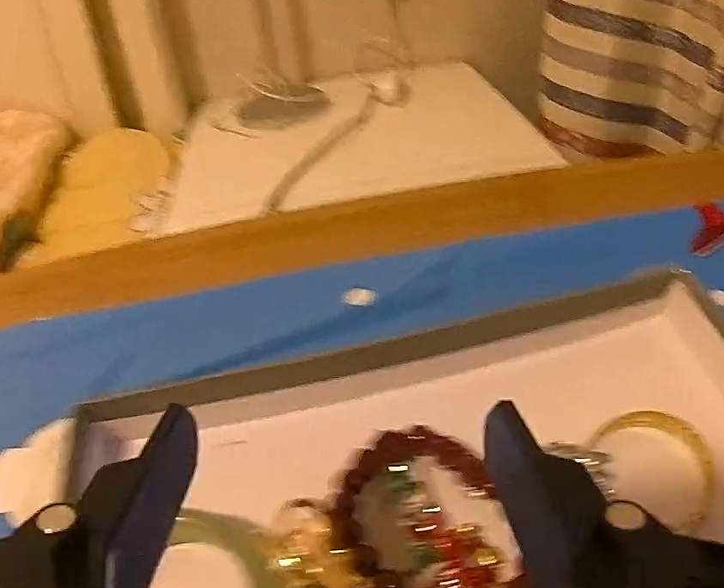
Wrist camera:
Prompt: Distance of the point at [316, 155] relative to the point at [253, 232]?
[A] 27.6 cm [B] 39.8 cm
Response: [B]

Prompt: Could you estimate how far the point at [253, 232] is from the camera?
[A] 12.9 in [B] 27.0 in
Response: [A]

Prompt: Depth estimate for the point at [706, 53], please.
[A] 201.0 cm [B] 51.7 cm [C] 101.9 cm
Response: [B]

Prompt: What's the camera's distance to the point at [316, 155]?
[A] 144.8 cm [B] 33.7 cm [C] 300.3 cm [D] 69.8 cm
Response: [D]

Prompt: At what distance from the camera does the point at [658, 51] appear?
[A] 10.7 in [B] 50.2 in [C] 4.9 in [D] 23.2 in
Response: [D]

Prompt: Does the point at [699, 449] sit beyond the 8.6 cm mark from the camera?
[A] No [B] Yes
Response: [B]

